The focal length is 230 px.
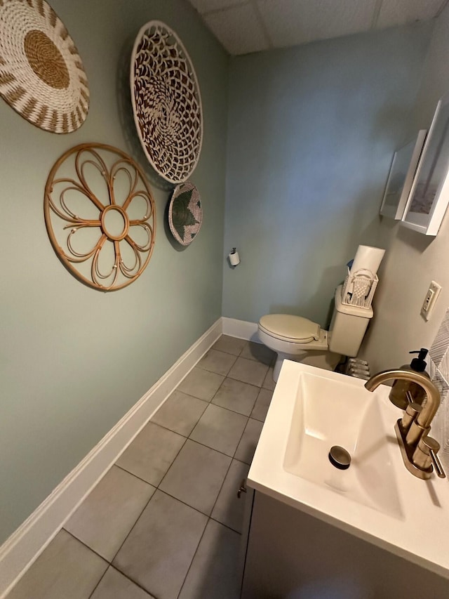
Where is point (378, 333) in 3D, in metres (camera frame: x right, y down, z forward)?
(0.88, 0.19, 1.33)

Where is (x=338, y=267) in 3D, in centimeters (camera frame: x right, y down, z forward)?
(91, -26, 186)

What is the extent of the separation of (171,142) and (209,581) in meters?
1.88

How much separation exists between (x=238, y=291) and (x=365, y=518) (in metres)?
1.89

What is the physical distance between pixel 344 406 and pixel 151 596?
38.1 inches

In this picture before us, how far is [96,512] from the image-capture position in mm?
1054

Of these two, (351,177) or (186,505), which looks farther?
(351,177)

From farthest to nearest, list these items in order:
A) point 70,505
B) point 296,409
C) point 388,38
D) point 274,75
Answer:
point 274,75 → point 388,38 → point 70,505 → point 296,409

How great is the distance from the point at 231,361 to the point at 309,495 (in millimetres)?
1590

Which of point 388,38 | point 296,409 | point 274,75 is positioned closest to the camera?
point 296,409

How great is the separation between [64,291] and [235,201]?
154 cm

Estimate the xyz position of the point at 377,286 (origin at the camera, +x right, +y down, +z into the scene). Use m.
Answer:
(0.99, -0.09, 1.51)

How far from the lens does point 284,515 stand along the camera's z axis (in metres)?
0.52

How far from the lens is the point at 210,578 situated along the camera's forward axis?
879 millimetres

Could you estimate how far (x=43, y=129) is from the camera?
731mm

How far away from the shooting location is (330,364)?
1723 mm

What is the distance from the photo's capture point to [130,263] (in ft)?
3.76

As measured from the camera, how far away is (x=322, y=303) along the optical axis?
2002 millimetres

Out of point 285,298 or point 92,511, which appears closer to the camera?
point 92,511

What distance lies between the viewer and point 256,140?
1.77 m

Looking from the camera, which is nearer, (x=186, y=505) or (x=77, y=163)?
(x=77, y=163)

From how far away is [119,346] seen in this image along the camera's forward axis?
3.93 feet

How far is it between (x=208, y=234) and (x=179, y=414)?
1323mm
